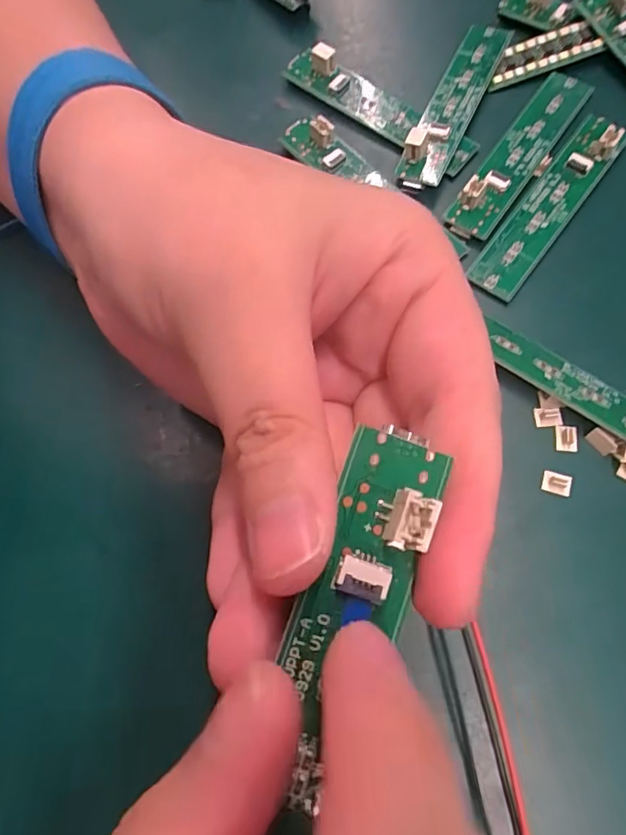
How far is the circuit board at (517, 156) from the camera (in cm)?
19.2
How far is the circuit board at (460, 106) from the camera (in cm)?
19.6
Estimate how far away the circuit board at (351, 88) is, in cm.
20.4
